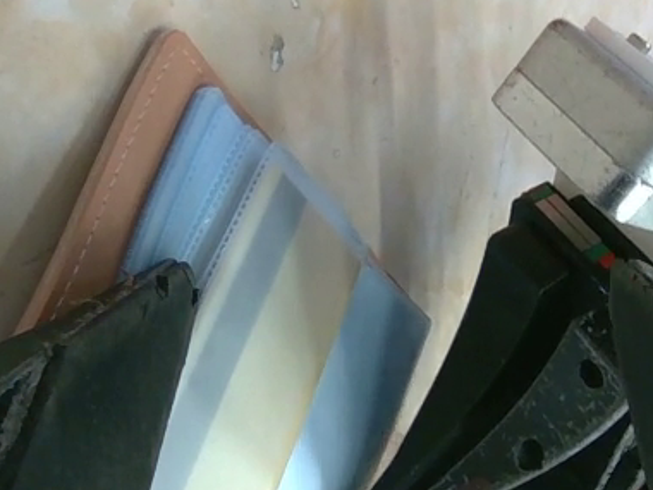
1. Could you check if the spot at <109, 129> is closer to the camera than 33 centimetres? (yes/no)
Yes
2. What depth does the camera see the spot at <463, 413> at? Give it in centimeters. Round it.
Approx. 21 centimetres
3. the depth at the spot at <30, 308>? Give it in centimeters. Round it.
Approx. 14 centimetres
